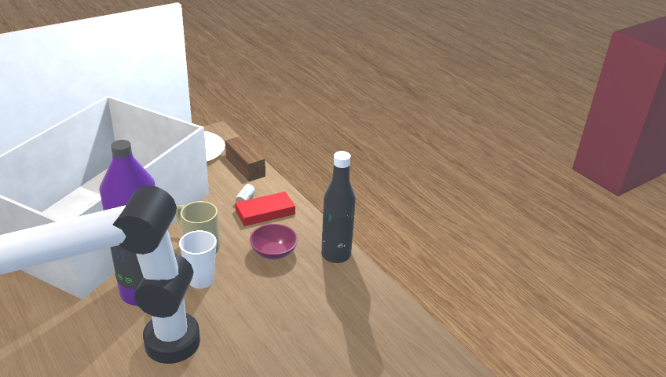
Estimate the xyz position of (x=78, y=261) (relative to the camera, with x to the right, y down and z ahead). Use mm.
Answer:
(-442, 128, 1174)

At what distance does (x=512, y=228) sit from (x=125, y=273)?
172.9cm

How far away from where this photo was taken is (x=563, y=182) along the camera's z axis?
9.241 feet

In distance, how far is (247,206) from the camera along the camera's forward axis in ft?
4.67

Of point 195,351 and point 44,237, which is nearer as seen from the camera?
point 44,237

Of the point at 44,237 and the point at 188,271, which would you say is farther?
the point at 188,271

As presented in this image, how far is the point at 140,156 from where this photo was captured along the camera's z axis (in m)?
1.53

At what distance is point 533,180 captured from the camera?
282.1 cm

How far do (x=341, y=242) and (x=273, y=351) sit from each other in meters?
0.26

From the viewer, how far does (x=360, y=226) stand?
251.6cm

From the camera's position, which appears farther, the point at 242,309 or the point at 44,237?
the point at 242,309

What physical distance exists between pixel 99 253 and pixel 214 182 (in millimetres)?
371

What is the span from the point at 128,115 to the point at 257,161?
0.977ft

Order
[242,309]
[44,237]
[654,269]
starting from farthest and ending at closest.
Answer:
[654,269] → [242,309] → [44,237]

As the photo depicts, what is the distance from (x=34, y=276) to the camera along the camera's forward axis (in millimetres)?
1255

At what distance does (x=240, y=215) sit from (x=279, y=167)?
1.41 m

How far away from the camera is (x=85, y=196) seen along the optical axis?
1459 mm

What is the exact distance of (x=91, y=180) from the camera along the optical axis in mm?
1510

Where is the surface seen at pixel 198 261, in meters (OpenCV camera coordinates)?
(-0.240, 0.131, 1.201)

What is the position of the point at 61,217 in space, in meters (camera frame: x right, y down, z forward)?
(-0.561, 0.061, 1.396)

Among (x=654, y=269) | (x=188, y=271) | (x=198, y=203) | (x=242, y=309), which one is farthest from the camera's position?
(x=654, y=269)

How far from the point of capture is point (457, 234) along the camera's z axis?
2.50 metres

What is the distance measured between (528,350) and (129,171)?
144.4 centimetres
